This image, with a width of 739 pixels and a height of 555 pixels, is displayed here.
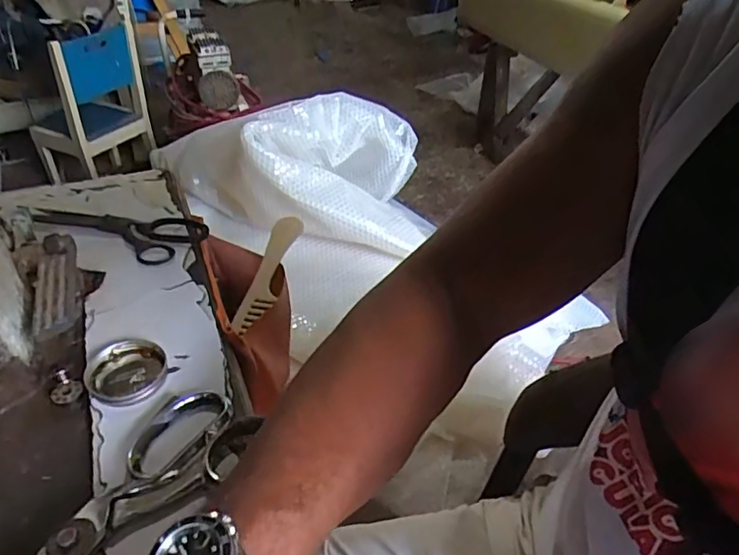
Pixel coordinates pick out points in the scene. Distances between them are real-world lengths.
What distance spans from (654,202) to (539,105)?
1952 millimetres

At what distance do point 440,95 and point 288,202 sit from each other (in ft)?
6.012

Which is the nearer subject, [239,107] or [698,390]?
[698,390]

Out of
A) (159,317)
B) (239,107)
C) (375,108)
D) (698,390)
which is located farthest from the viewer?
(239,107)

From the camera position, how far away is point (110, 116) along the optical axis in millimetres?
2014

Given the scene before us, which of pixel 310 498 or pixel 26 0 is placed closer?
pixel 310 498

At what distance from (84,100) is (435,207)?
4.144 feet

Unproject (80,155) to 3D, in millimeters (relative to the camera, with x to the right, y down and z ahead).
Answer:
(-971, -411, 1850)

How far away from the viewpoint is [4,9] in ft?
6.261

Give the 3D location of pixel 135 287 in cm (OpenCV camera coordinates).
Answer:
(-20.4, 0.8, 48.1)

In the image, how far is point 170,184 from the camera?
61.5 cm

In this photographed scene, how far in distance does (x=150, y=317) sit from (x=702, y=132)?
15.61 inches

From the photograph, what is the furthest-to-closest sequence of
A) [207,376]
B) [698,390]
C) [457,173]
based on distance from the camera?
1. [457,173]
2. [207,376]
3. [698,390]

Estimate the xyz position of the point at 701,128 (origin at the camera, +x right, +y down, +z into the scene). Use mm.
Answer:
(144, -64, 238)

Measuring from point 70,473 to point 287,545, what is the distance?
7.20 inches

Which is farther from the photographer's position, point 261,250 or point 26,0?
point 26,0

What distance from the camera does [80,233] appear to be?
53.6 centimetres

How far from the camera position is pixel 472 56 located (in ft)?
7.706

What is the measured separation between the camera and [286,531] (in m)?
0.255

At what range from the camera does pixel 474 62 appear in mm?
2394

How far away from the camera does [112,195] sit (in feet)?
1.996

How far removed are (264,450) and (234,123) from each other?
965 mm

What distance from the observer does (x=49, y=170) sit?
2161mm
